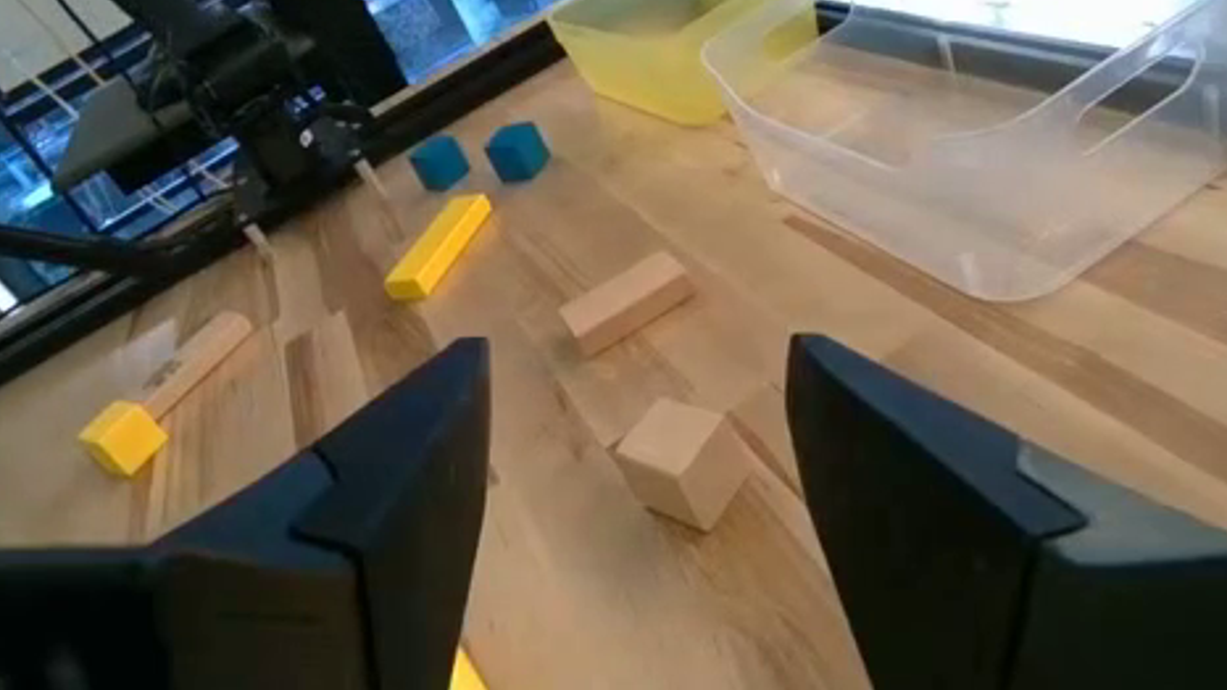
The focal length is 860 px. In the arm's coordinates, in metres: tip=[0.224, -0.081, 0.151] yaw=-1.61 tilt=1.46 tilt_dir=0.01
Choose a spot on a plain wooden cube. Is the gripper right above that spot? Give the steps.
Plain wooden cube: pixel (678, 449)
Spot straight below the gripper: below the image
Error right in the image ≈ -0.029 m
Error up in the image ≈ 0.136 m
Image right, in the arm's axes = (cos(yaw), sin(yaw)) = (cos(-1.61), sin(-1.61)) = (-0.039, -0.999)
Image up, in the arm's axes = (-sin(yaw), cos(yaw)) = (0.999, -0.039)
Move = error right × image right + error up × image up = -0.029 × (-0.039, -0.999) + 0.136 × (0.999, -0.039) = (0.137, 0.024) m
Target = tip + move = (0.224, -0.081) + (0.137, 0.024) = (0.361, -0.057) m
Length of the move = √(0.137² + 0.024²) = 0.139 m
Lined up (within 0.02 m)? 0.139 ≥ 0.02, so no
